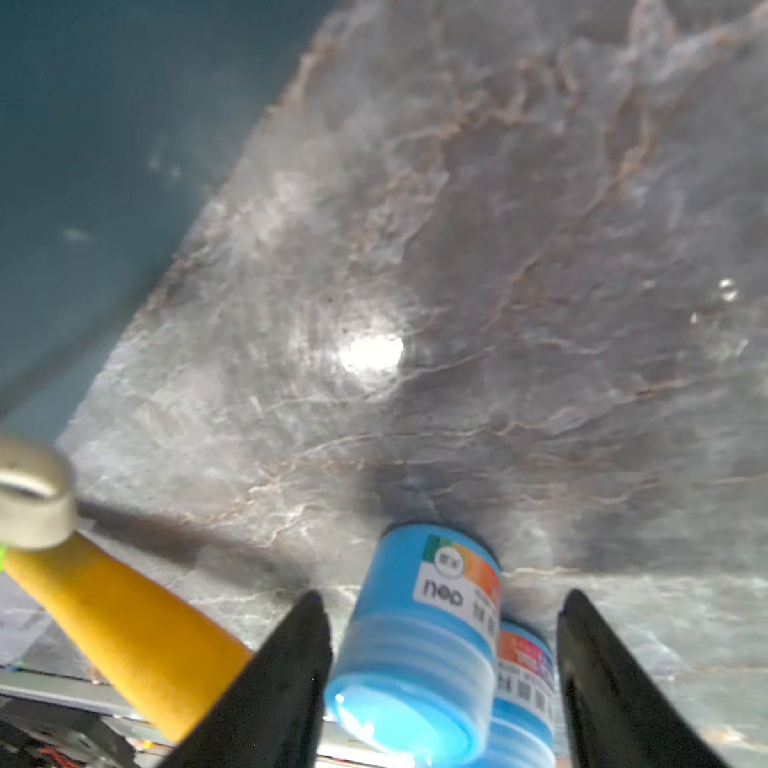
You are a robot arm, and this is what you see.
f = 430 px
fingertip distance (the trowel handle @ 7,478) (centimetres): 7.9
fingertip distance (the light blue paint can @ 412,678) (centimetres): 1.7
